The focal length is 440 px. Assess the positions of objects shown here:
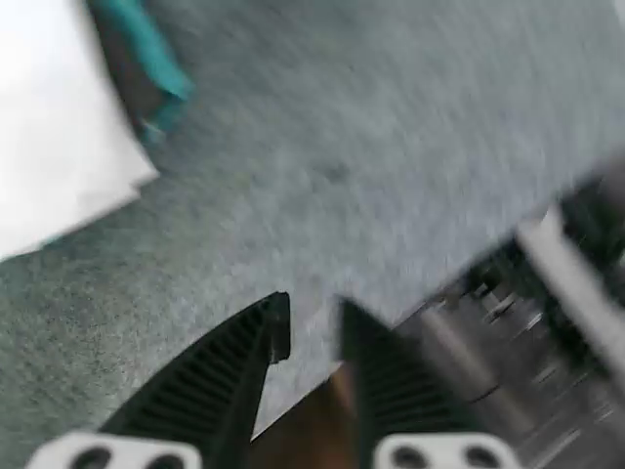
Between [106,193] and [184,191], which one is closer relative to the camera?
[106,193]

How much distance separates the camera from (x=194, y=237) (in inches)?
9.82

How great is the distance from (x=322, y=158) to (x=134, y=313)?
0.455ft

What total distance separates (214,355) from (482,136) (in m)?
0.224

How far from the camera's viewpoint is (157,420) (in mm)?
82

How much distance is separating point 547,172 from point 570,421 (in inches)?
40.96

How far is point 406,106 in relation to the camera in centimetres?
25.7

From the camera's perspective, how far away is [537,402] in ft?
3.437

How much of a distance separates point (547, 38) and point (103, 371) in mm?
326

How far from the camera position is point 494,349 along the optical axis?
1.010 meters

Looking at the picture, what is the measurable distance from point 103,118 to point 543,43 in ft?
0.809

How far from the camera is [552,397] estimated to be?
3.447 feet

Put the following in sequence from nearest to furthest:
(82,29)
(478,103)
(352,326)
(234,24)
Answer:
(352,326), (82,29), (234,24), (478,103)

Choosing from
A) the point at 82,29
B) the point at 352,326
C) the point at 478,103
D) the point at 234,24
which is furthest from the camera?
the point at 478,103

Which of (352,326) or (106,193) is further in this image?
(106,193)

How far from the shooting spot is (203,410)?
86 millimetres

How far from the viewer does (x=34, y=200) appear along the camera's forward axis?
6.93 inches

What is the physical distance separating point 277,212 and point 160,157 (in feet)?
0.229

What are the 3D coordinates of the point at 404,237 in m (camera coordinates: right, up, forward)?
(0.051, -0.002, 0.272)

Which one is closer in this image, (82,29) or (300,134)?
(82,29)

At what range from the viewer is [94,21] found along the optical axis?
174 mm

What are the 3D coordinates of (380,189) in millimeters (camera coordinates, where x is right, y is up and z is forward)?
(35, 27, 263)

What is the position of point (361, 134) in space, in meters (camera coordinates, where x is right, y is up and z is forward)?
(0.023, 0.058, 0.255)
